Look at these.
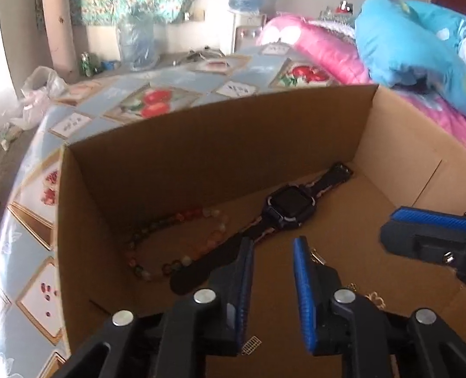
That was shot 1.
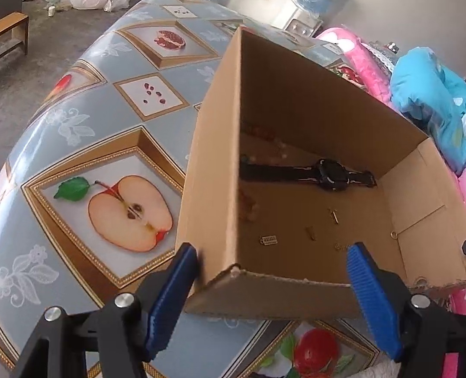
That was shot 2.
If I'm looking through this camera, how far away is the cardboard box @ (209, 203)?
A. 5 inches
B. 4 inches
A
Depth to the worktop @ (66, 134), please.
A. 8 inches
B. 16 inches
A
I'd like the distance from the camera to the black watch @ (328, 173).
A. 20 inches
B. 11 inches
B
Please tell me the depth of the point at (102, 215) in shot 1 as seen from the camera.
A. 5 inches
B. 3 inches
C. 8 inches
C
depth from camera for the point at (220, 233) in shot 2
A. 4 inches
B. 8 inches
A
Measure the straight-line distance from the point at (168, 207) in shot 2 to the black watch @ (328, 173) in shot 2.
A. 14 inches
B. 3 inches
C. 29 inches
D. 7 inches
D
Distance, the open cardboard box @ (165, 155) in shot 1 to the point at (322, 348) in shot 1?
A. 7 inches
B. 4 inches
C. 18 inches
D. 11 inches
A
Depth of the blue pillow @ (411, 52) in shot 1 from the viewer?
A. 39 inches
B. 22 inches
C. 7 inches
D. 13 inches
D
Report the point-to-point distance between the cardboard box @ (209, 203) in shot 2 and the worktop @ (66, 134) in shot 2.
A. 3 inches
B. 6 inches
B
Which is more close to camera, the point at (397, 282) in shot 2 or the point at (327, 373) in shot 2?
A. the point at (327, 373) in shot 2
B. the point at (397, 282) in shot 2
B
